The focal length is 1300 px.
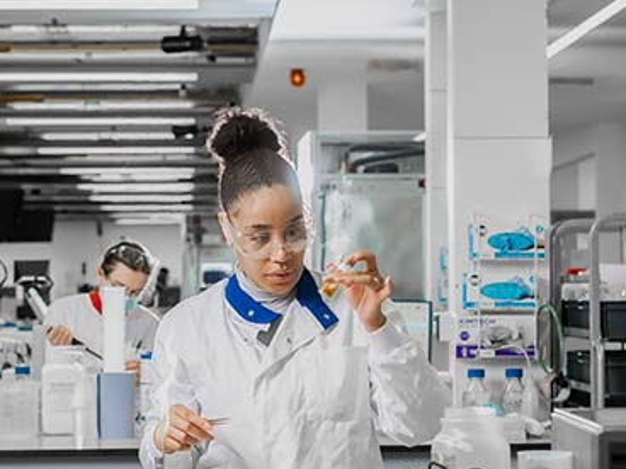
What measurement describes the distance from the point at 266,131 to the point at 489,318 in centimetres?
320

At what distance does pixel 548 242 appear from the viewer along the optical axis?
5.89 metres

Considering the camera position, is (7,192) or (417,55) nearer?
(417,55)

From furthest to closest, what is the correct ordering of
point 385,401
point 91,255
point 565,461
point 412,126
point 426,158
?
point 91,255 → point 412,126 → point 426,158 → point 385,401 → point 565,461

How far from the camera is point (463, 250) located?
19.4ft

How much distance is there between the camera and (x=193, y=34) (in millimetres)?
9244

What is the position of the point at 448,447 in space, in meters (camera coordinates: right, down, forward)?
(0.23, 0.37, 2.25)

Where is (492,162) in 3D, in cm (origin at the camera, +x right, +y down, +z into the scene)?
(80, -32, 585)

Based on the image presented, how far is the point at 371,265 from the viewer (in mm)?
2548

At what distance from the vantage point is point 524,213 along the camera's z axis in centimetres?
590

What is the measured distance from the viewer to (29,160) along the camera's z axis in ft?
55.4

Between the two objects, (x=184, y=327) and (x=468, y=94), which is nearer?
(x=184, y=327)

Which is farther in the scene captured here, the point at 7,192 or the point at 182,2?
the point at 7,192

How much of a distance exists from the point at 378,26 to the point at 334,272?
20.1 ft

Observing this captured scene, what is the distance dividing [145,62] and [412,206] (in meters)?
3.10

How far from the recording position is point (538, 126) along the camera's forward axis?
585 cm

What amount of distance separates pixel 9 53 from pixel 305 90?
2.46m

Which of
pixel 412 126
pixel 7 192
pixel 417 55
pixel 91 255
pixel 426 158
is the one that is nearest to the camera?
pixel 426 158

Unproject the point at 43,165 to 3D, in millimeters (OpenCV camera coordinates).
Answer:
(-3596, -920, 17232)

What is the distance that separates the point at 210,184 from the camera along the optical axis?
2039 centimetres

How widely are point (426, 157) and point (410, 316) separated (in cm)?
230

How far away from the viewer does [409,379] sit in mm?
2660

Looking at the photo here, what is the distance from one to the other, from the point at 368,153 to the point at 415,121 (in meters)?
4.48
